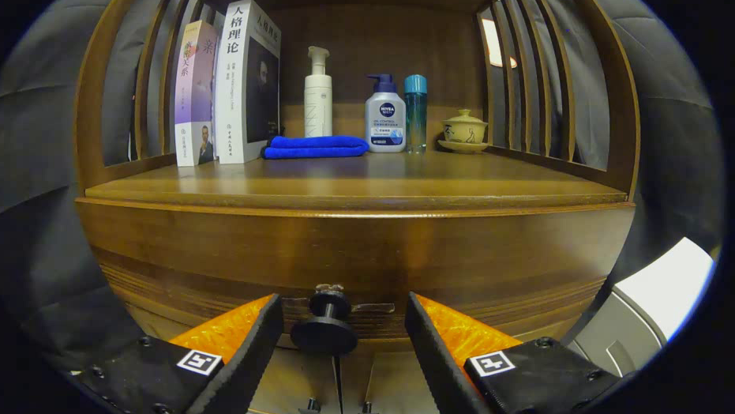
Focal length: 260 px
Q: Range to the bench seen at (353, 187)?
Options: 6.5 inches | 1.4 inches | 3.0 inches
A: 6.5 inches
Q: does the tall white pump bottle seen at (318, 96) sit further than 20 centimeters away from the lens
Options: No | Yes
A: Yes
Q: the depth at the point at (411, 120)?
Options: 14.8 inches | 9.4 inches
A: 14.8 inches
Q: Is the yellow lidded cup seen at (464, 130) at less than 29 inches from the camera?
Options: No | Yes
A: Yes
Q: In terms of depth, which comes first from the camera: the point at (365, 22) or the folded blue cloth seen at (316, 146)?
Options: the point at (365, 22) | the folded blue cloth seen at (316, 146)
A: the folded blue cloth seen at (316, 146)
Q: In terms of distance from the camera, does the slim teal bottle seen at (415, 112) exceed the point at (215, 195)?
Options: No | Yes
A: Yes
